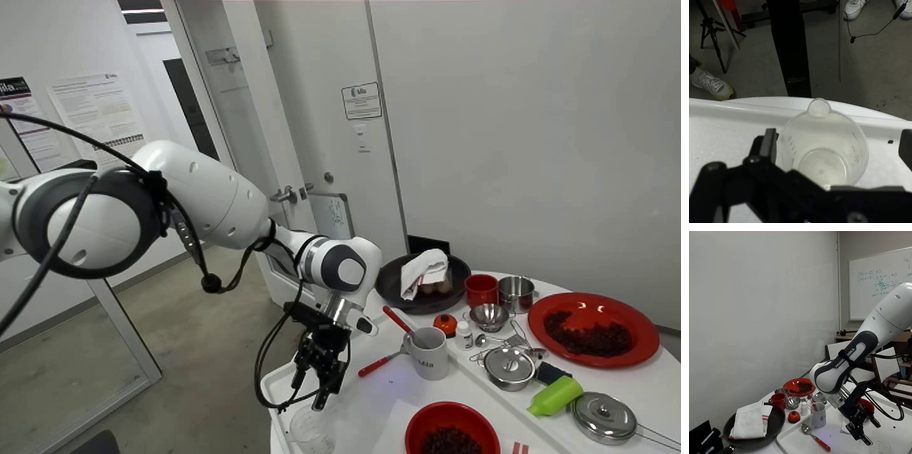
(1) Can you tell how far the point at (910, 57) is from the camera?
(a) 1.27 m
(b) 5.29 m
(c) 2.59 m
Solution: (a)
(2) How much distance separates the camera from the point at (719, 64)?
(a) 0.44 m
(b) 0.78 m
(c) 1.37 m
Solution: (c)
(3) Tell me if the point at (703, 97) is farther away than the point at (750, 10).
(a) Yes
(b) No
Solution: (b)
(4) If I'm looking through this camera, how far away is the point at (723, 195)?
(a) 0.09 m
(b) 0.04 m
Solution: (a)
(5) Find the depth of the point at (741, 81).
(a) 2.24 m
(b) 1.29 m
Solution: (b)
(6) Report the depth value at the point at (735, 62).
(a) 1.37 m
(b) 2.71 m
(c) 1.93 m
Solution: (a)
